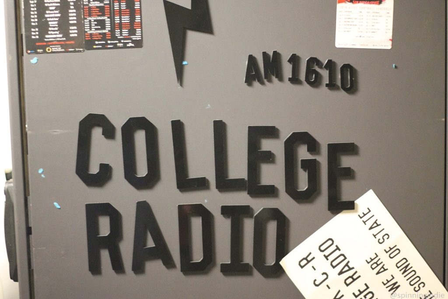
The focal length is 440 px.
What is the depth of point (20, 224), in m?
0.792
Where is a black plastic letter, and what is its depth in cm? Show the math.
Position in the image: (86, 149)
Endpoints: (90, 185), (94, 114)
Size in pixels = √((94 − 90)² + (185 − 114)²) = 71 px
True size ≈ 12.7 cm
Distance from the camera = focal length × true size / size in pixels = 440 × 12.7 / 71 = 78.7 cm
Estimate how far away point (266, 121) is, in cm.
78.9
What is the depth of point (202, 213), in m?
0.788
